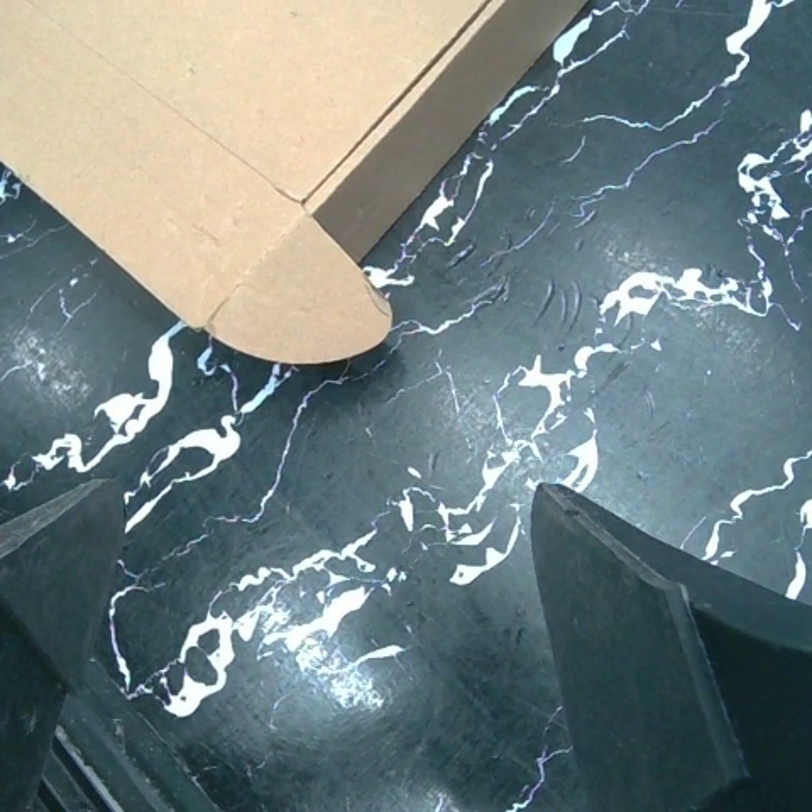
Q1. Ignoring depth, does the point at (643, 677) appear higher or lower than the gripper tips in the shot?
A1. lower

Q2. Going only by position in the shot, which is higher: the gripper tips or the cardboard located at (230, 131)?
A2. the cardboard located at (230, 131)

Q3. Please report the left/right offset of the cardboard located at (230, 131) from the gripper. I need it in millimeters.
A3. 39 mm left

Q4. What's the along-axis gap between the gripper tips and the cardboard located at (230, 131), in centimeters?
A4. 17.8 cm

